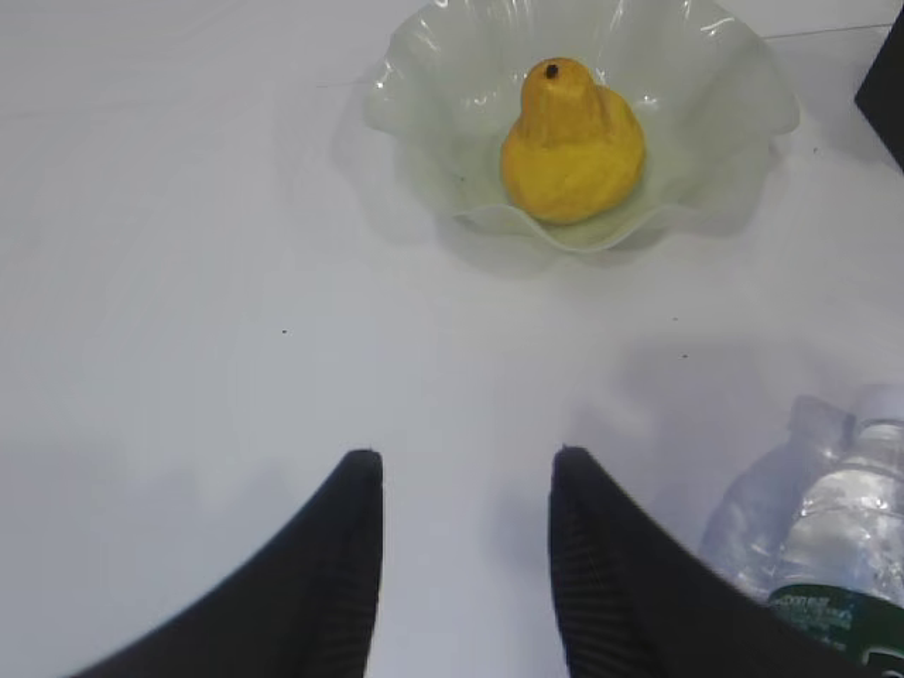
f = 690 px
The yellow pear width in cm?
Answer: 6.8 centimetres
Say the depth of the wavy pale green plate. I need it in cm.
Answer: 40.5 centimetres
